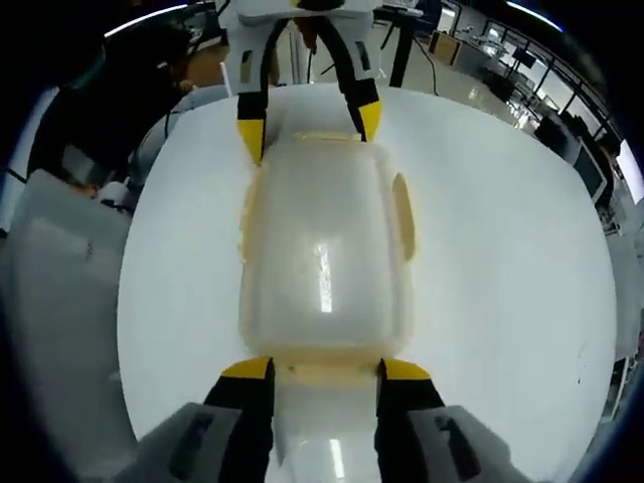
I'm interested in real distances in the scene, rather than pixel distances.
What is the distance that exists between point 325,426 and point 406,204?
0.564 ft

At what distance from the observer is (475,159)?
0.189 metres

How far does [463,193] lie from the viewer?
0.169 m

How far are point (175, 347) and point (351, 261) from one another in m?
0.146

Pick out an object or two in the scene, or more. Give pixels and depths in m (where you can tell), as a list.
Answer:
- latch [324, 370]: 0.112 m
- grey chair [50, 272]

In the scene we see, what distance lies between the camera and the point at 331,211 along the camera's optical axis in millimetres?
144

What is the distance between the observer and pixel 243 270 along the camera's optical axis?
0.454 ft

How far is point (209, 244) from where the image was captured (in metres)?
0.149

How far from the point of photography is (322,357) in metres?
0.114

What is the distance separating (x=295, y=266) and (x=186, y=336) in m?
0.099

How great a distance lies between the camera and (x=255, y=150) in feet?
0.505

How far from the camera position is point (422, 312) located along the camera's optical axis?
0.133 m

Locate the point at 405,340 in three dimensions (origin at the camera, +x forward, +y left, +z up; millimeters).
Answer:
(126, -54, -55)

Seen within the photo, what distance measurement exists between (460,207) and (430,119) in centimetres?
14.7

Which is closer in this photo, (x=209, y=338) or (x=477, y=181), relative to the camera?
(x=209, y=338)

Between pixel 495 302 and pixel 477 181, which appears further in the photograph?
pixel 477 181

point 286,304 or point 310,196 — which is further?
point 310,196

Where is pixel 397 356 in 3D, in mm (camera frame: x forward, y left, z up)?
(123, -49, -65)
